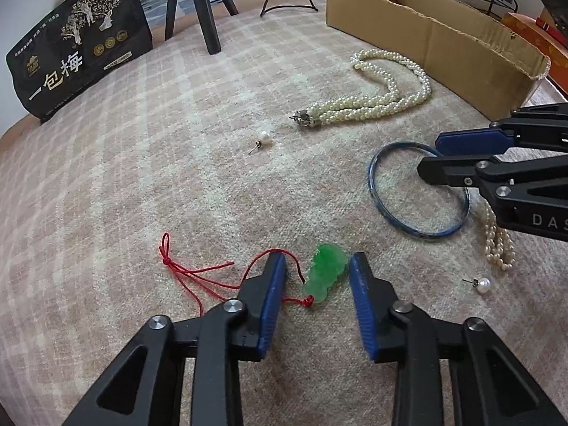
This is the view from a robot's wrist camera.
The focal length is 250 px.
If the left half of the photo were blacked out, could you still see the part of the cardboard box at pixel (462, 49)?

Yes

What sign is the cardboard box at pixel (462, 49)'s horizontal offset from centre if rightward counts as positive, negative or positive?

Positive

